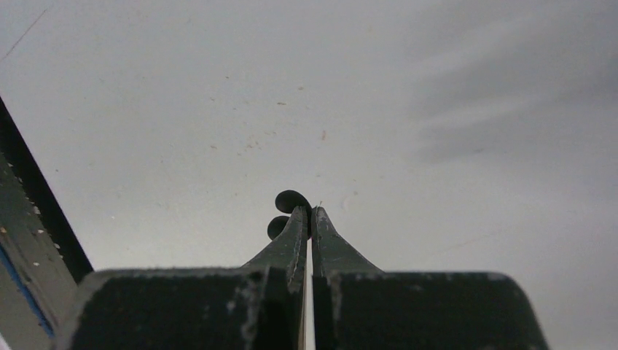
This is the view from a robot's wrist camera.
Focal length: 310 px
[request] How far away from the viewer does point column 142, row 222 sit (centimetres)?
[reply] 26.8 cm.
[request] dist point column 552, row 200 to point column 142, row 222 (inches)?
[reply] 12.6 in.
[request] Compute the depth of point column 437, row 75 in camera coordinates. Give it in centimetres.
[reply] 20.4 cm.
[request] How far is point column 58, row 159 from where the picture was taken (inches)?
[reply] 10.2 in.
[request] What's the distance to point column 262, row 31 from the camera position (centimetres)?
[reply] 20.8 cm.
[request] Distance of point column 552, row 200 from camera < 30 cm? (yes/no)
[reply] Yes.
